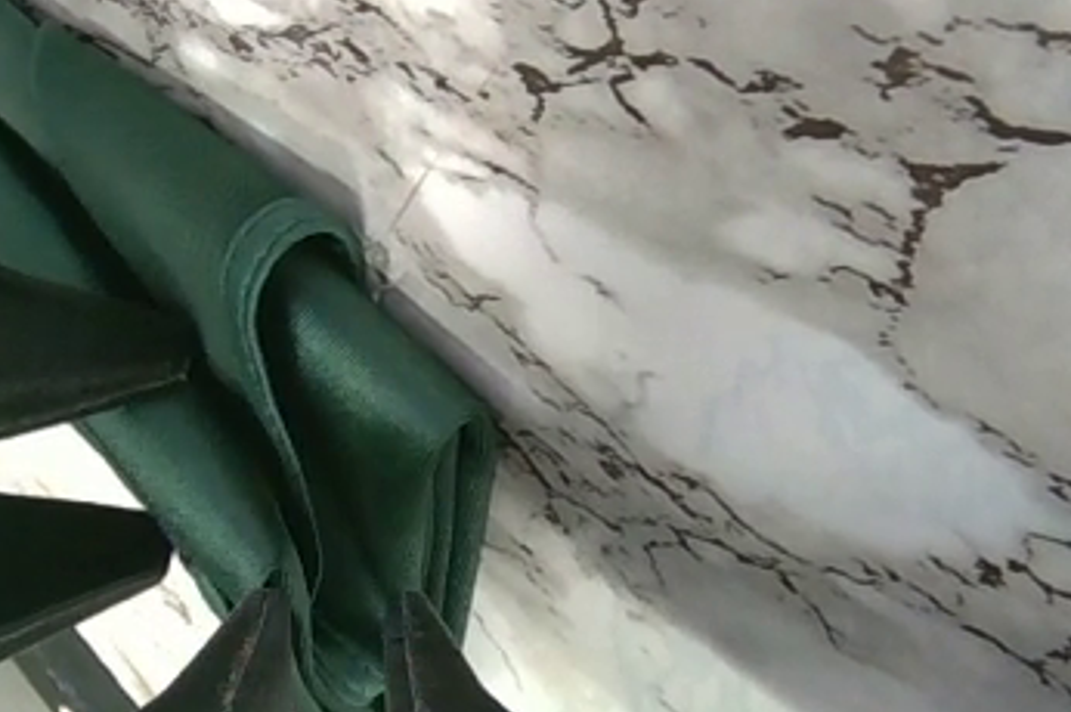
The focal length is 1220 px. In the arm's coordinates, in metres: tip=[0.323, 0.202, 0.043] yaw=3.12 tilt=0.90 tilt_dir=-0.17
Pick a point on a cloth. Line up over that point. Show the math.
Cloth: at (320, 465)
Spot straight below the gripper: (461, 540)
Offset right in the picture ≈ -0.022 m
Offset up in the picture ≈ 0.002 m
Picture right, in the arm's axes = (cos(yaw), sin(yaw)) = (cos(3.12), sin(3.12)) = (-1.000, 0.022)
Picture up, in the arm's axes = (-sin(yaw), cos(yaw)) = (-0.022, -1.000)
Move = offset right · picture right + offset up · picture up = -0.022 · (-1.000, 0.022) + 0.002 · (-0.022, -1.000) = (0.022, -0.002) m
Goal = tip + move = (0.323, 0.202) + (0.022, -0.002) = (0.345, 0.200) m
Distance to move = √(0.022² + (-0.002)²) = 0.022 m
Lined up already (within 0.02 m)? 0.022 ≥ 0.02, so no
